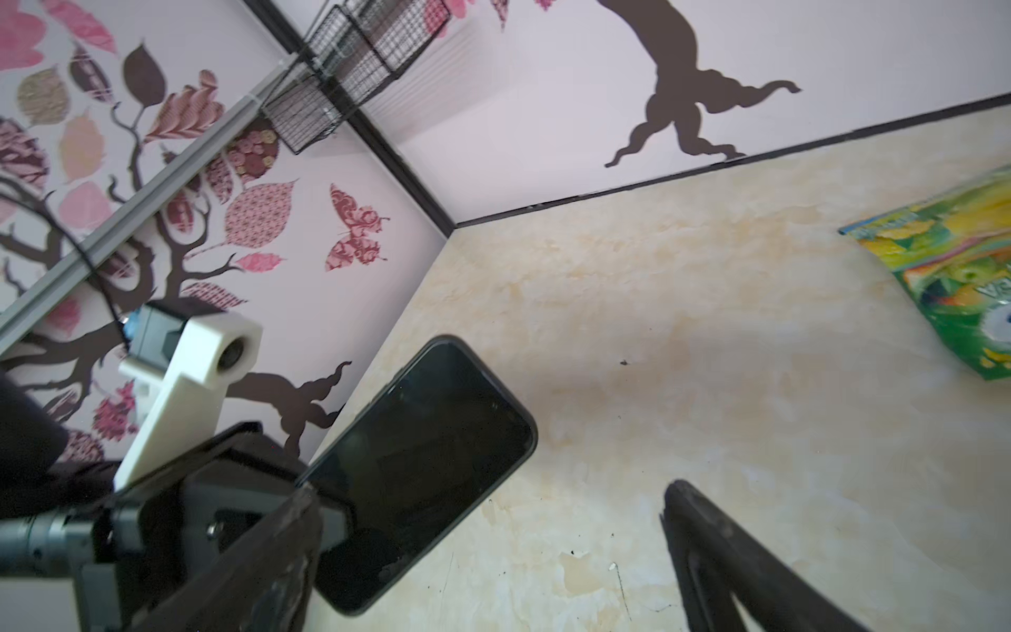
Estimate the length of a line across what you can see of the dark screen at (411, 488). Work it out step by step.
Physical size ≈ 7.4 cm
Edge pixels: (350, 424), (451, 530)
Apparent size = √((451 − 350)² + (530 − 424)²) = 146 px
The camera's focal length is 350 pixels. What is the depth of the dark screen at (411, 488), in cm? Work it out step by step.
Distance from the camera = focal length × physical size ÷ apparent size = 350 × 7.4 ÷ 146 = 17.7 cm
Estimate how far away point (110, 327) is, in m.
0.54
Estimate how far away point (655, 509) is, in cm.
29.8
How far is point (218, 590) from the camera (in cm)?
6.2
